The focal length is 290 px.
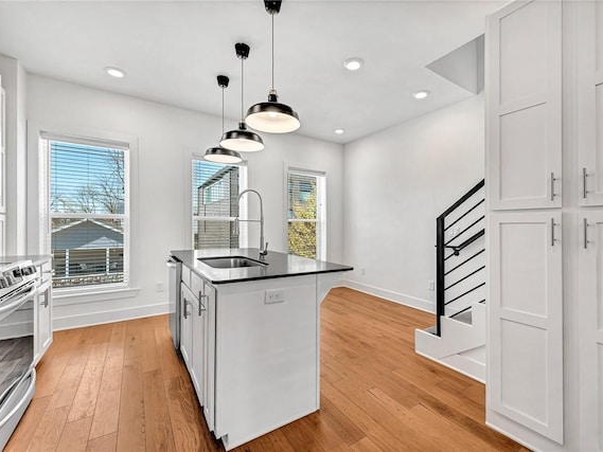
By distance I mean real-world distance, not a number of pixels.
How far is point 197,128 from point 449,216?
371 cm

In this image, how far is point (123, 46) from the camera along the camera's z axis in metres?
2.74

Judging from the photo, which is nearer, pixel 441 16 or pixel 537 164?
pixel 537 164

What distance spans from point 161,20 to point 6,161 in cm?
217

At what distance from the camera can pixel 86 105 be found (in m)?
3.56

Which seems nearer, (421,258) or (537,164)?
(537,164)

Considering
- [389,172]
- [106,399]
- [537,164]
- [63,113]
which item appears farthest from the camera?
[389,172]

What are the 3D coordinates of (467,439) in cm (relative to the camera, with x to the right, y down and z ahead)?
(96, 124, 161)

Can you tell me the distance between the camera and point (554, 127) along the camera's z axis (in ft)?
4.69

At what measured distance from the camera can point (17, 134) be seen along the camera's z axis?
10.1ft

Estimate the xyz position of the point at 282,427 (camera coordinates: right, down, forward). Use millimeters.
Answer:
(-110, 1225, 1755)

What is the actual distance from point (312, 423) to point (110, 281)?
3.22 metres

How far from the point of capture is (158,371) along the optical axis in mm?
2464

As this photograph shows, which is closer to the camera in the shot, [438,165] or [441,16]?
[441,16]

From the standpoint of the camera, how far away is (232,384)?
5.27 feet

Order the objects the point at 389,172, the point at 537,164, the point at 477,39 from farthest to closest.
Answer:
the point at 389,172, the point at 477,39, the point at 537,164

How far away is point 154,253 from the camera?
392cm

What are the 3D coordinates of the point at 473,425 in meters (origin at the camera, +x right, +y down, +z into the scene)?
(1.07, 1.24, 1.73)

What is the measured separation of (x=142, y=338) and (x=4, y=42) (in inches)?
121

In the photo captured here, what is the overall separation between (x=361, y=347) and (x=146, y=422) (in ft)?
6.14

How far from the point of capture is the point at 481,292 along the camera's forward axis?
338cm

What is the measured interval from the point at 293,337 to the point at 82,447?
4.21ft

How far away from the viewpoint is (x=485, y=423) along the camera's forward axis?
5.65ft
